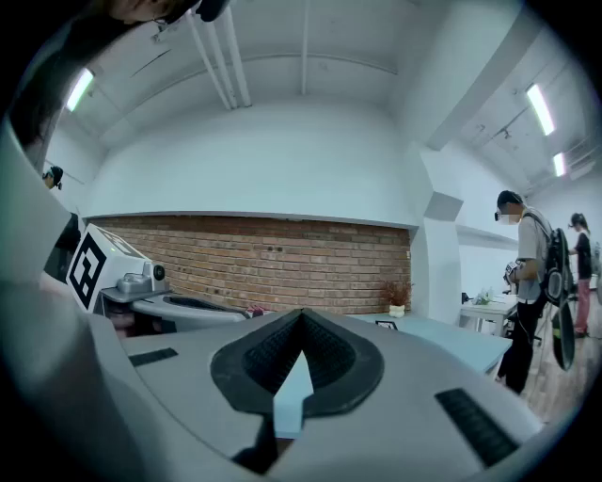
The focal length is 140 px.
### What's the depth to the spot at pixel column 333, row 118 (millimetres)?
1156 millimetres.

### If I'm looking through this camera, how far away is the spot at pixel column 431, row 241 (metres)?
0.853 metres.

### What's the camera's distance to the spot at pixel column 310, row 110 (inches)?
46.4 inches.

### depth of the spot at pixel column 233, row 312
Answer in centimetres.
11.9 centimetres.

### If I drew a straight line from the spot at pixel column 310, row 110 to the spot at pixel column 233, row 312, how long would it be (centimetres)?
177.2 centimetres.

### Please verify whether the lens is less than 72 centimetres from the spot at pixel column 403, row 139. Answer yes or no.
No.

